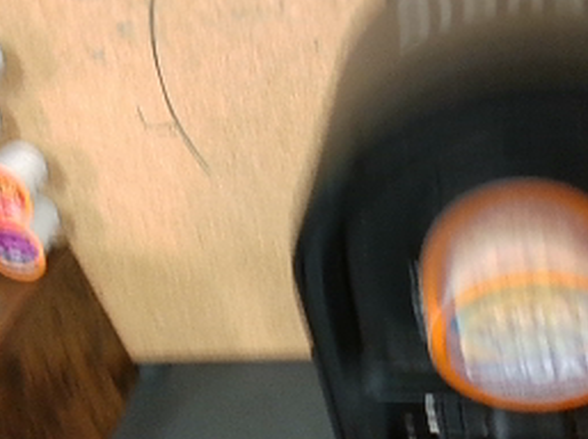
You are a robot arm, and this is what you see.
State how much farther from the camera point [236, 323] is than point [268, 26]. 171mm
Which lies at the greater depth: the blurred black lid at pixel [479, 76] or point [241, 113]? point [241, 113]
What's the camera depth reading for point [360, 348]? 206mm
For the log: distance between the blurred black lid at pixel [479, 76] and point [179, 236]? 435mm
